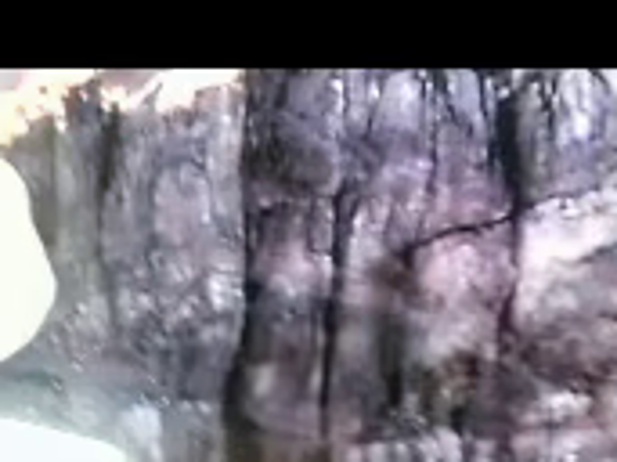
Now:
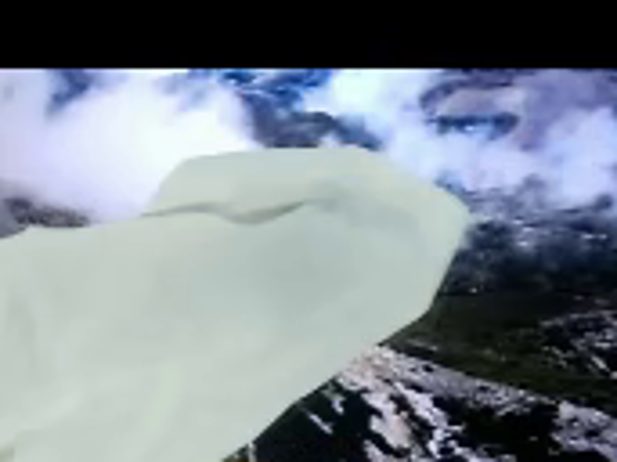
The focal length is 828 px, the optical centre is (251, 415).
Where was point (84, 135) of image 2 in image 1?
out of view
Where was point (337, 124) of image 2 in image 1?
out of view
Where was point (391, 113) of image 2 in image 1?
out of view
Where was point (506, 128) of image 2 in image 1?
out of view
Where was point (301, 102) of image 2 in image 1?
out of view
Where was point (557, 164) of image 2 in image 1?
out of view
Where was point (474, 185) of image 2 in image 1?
out of view
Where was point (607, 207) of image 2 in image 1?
out of view
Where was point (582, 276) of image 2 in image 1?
out of view
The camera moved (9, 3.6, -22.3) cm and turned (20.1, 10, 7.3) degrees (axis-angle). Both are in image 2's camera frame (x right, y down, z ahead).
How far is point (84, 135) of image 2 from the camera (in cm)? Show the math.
Match in image 1: out of view, so can't triangulate
Estimated depth: about 49.4 cm
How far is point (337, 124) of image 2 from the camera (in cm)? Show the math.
Match in image 1: out of view, so can't triangulate
Estimated depth: about 45.5 cm
